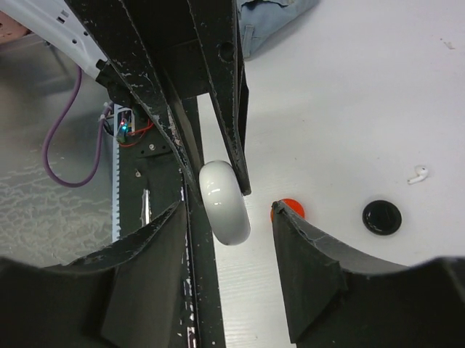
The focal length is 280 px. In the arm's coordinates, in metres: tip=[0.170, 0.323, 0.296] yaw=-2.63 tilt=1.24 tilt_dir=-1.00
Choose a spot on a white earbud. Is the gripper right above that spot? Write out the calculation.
White earbud: at (420, 170)
Where the gripper would land: (228, 206)
Offset right in the picture ≈ 0.228 m
Offset up in the picture ≈ 0.110 m
Picture right, in the arm's axes = (cos(yaw), sin(yaw)) = (cos(-2.63), sin(-2.63)) = (-0.872, -0.490)
Picture up, in the arm's axes = (-sin(yaw), cos(yaw)) = (0.490, -0.872)
Move = offset right × picture right + offset up × picture up = 0.228 × (-0.872, -0.490) + 0.110 × (0.490, -0.872) = (-0.145, -0.208) m
New position = tip + move = (0.170, 0.323) + (-0.145, -0.208) = (0.025, 0.115) m
Distance to move = √((-0.145)² + (-0.208)²) = 0.254 m
Lined up (within 0.02 m)? 0.254 ≥ 0.02, so no
